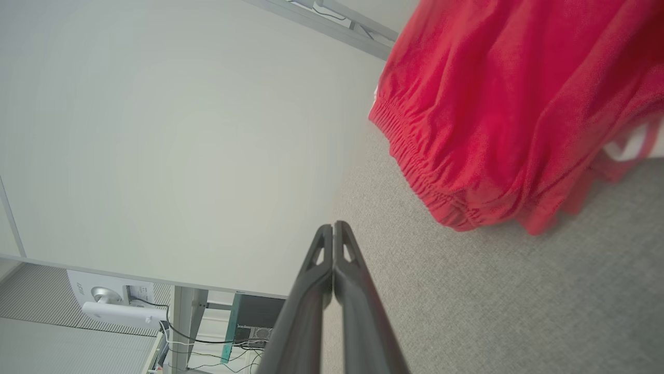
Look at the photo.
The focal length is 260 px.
Between point x=563, y=269 and point x=173, y=212, the one lying at greater depth is point x=173, y=212.
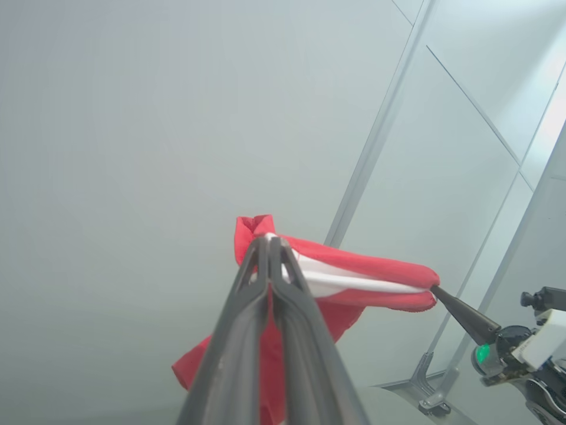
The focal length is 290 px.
Between point x=448, y=334 and point x=365, y=232, the one lying at greater depth is point x=448, y=334.
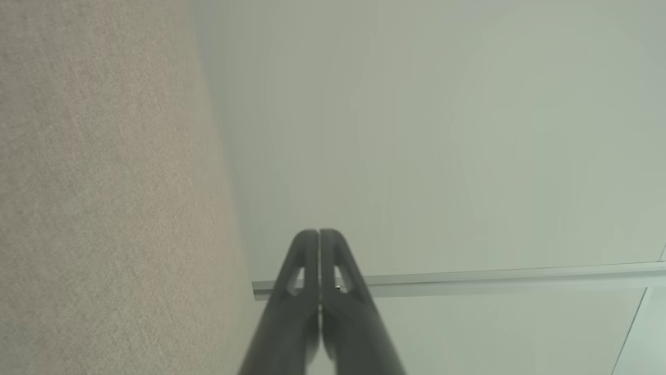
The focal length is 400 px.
Between point x=138, y=342 and point x=490, y=76, the one lying at greater depth is point x=490, y=76.
